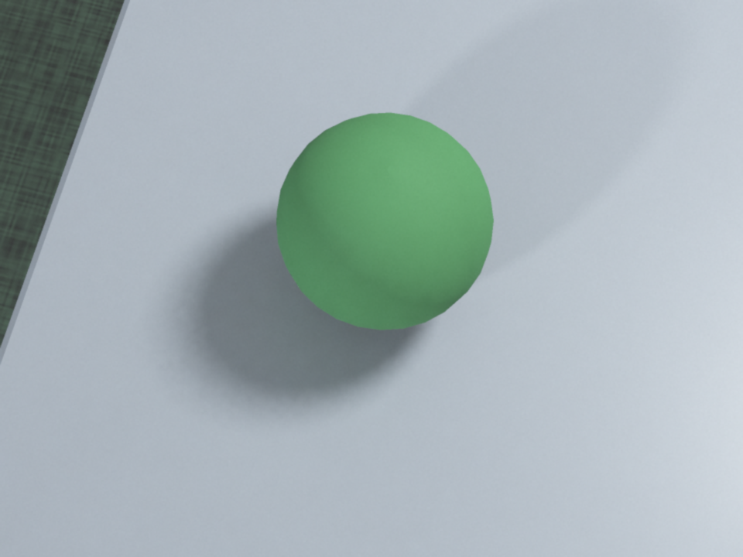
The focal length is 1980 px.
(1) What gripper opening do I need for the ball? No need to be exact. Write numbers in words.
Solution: two inches
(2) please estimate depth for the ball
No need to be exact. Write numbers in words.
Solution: nineteen inches
